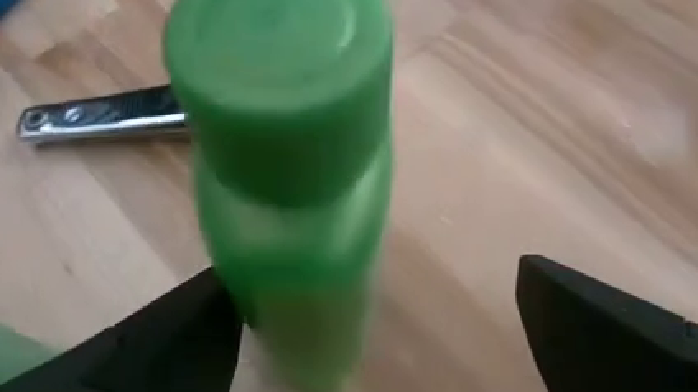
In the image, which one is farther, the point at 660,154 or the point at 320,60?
the point at 660,154

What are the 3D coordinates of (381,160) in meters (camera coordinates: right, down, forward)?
(0.004, -0.004, 0.065)

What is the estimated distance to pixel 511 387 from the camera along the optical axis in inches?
5.15

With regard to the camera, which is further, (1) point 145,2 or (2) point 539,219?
(1) point 145,2

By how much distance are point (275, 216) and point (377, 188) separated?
1.3cm

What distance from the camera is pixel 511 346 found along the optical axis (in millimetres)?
136

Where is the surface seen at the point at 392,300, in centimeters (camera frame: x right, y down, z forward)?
(1.1, 2.7, 14.1)

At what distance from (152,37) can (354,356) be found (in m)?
0.13

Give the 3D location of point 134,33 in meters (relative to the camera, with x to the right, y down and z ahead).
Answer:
(-0.077, -0.058, 0.189)

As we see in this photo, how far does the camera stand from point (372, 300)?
14.1 centimetres

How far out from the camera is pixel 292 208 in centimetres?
6.1

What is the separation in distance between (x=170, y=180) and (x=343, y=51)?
120 mm

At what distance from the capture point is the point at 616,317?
0.254 feet

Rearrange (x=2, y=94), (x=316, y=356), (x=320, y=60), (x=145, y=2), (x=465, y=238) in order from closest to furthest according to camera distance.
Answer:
(x=320, y=60)
(x=316, y=356)
(x=465, y=238)
(x=2, y=94)
(x=145, y=2)

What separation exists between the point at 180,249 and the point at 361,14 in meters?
0.11

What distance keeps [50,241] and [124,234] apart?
0.02 meters

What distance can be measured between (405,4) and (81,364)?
0.17m

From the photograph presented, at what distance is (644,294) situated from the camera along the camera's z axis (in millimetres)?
142

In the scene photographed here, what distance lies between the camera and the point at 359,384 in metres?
0.13

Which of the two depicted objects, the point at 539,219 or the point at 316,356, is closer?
the point at 316,356

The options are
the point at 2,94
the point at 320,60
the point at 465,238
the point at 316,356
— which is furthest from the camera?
the point at 2,94

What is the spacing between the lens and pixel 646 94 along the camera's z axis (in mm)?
174

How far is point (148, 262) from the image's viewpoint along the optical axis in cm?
14.7
